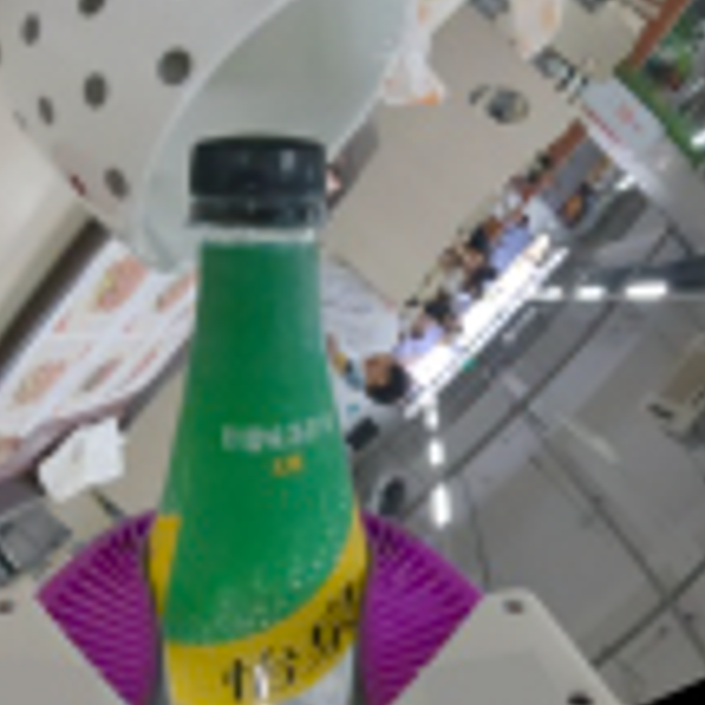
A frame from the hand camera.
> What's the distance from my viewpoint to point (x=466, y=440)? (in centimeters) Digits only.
711.5
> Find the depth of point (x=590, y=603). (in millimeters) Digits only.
3545
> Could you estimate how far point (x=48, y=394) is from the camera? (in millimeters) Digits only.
326
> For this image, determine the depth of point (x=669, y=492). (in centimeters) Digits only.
369.7
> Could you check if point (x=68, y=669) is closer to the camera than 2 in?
No
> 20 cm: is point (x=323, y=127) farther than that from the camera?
No
